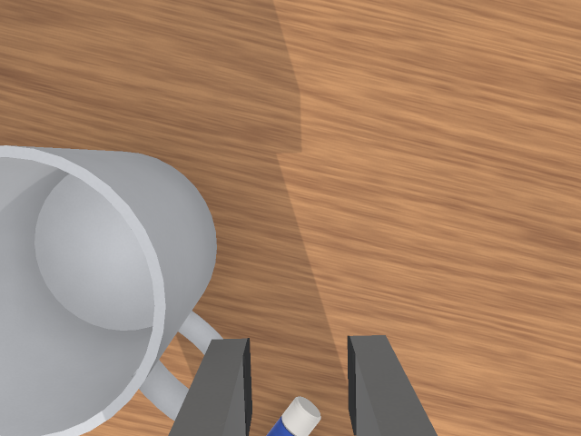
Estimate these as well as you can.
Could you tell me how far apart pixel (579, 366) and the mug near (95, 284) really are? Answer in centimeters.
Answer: 22.5
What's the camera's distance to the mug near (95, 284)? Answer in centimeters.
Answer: 22.8
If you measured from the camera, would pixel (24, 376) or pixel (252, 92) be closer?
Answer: pixel (24, 376)
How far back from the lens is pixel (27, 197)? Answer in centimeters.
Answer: 20.5
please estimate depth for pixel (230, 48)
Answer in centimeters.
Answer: 22.0
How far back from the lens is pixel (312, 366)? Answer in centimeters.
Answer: 23.6
